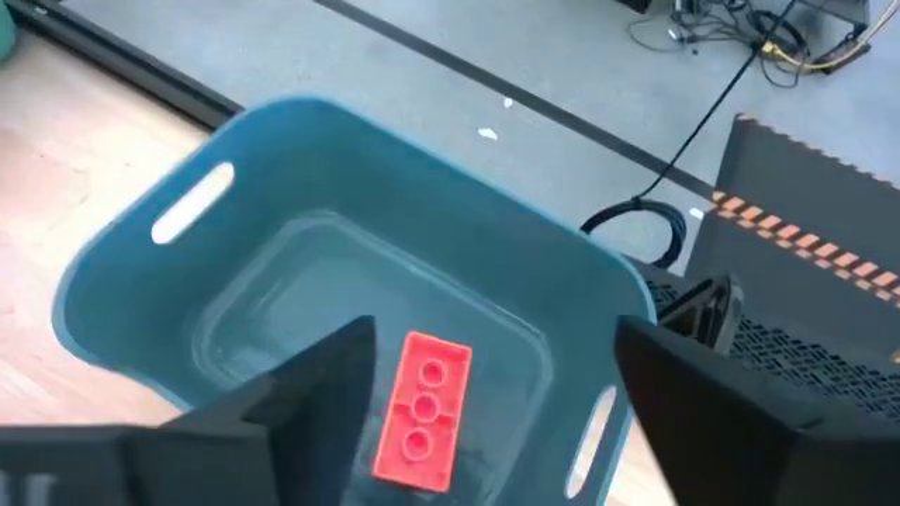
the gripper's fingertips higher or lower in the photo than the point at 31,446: Higher.
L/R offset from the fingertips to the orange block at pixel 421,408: Left by 2.4 cm.
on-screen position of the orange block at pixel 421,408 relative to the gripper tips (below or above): Below.
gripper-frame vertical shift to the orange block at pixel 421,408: Down by 7.3 cm.
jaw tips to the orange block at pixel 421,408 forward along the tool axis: 6.2 cm.
